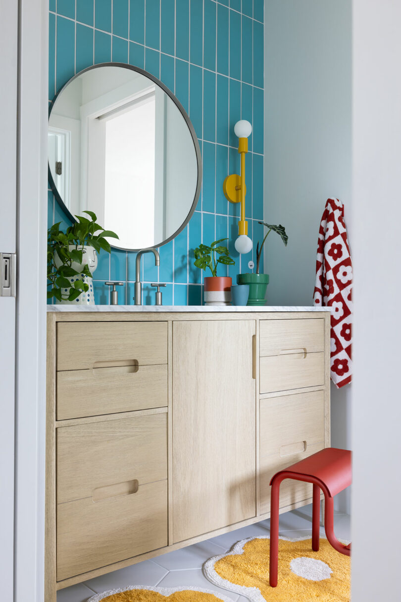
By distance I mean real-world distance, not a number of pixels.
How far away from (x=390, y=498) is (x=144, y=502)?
4.08 ft

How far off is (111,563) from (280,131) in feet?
7.07

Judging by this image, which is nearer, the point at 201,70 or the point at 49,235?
the point at 49,235

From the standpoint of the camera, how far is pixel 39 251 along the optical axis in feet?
3.41

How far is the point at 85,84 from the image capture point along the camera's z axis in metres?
1.96

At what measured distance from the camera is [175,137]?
2.26 m

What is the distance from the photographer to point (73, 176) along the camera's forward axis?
193cm

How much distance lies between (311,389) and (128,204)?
1.09m

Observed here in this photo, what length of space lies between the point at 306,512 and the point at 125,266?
1.38m

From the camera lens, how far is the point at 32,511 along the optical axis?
3.34 feet

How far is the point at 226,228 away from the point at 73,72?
0.98 m

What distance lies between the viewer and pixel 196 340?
5.53 ft

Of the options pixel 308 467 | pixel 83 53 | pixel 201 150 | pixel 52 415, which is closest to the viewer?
pixel 52 415

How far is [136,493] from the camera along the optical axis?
59.6 inches

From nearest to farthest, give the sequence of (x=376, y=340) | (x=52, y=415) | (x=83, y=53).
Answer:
(x=376, y=340) < (x=52, y=415) < (x=83, y=53)

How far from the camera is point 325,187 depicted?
7.96ft

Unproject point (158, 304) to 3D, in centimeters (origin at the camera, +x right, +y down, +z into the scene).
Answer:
(-17, 2, 205)

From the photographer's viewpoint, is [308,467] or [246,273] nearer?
[308,467]

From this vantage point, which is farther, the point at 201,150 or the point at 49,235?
the point at 201,150

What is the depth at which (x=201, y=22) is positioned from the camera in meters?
2.41

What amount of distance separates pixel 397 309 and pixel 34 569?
37.4 inches

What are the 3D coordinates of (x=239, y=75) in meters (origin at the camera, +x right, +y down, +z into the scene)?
(0.20, -1.17, 2.58)

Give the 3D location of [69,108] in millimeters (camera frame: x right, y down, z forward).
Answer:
(-507, -745, 1926)
